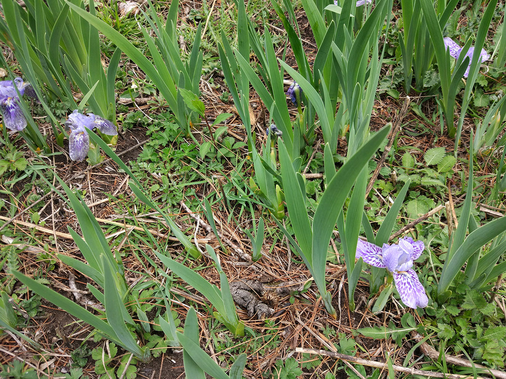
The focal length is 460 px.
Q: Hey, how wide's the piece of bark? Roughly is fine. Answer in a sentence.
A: The width across the piece of bark works out to 0.05 metres.
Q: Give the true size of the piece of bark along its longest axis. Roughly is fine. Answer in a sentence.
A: Measured end to end, the piece of bark is approximately 0.09 metres.
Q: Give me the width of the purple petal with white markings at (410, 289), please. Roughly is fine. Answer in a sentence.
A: A gripper closing on the purple petal with white markings at (410, 289) needs an opening of about 0.03 metres.
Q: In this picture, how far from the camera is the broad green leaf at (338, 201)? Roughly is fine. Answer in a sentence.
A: The z-distance from the camera to the broad green leaf at (338, 201) is 0.46 metres.
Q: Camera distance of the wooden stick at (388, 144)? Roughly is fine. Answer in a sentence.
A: The camera sees the wooden stick at (388, 144) at a depth of 0.75 metres.
